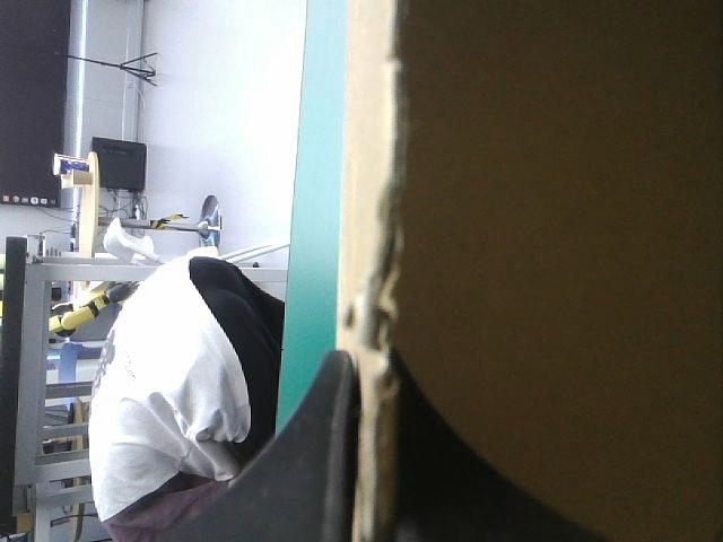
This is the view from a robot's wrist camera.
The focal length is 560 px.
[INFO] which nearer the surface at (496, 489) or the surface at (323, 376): The surface at (496, 489)
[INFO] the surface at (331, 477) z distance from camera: 7 cm
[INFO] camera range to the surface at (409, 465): 7 cm
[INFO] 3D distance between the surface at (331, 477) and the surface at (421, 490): 1 cm
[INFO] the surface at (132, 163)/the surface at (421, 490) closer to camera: The surface at (421, 490)
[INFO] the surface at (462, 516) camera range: 6 cm
